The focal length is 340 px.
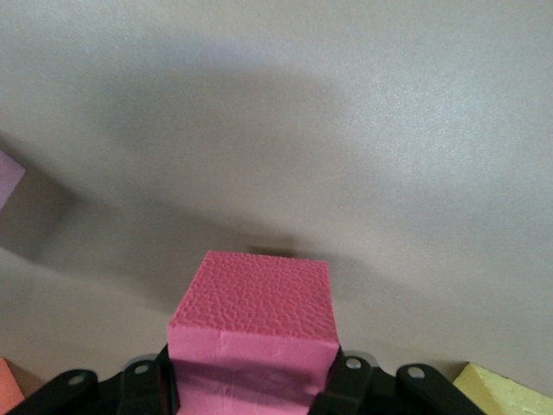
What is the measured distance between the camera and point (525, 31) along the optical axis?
154 millimetres

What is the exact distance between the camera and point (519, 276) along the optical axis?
0.191 m

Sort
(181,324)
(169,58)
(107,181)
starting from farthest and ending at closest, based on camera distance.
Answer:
(107,181) → (169,58) → (181,324)

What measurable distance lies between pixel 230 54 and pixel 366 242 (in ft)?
0.404

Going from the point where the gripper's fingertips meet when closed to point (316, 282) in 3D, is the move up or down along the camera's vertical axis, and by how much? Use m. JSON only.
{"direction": "up", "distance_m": 0.026}

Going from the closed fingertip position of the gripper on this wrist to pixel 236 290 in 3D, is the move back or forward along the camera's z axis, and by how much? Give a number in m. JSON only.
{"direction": "back", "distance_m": 0.022}

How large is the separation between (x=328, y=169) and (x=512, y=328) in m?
0.150

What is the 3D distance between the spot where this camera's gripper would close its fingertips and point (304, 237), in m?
0.057

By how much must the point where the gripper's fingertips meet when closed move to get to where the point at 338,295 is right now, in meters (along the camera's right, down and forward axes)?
(0.047, -0.008, 0.038)

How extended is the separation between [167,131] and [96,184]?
53 mm

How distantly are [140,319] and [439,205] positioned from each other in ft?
0.638

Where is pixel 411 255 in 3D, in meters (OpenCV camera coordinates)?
(0.076, 0.027, 0.191)

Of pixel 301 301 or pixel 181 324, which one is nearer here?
pixel 181 324

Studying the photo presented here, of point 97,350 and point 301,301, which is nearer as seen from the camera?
point 301,301

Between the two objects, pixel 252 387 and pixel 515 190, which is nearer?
pixel 252 387

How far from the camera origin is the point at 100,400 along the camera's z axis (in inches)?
4.04

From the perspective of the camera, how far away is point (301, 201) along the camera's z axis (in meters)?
0.185

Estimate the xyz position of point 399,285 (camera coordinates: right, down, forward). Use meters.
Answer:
(0.072, 0.045, 0.197)

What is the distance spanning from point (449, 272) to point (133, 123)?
0.196 metres

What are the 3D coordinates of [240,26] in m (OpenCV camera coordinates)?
(-0.018, -0.088, 0.160)

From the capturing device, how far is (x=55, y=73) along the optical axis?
0.172 metres

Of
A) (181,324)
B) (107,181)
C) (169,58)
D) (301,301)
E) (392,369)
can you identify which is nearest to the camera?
(181,324)

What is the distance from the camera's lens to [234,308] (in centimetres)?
13.0

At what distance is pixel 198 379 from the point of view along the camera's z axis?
0.125 metres

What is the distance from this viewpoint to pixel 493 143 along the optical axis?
0.557 ft

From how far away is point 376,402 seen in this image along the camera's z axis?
102 millimetres
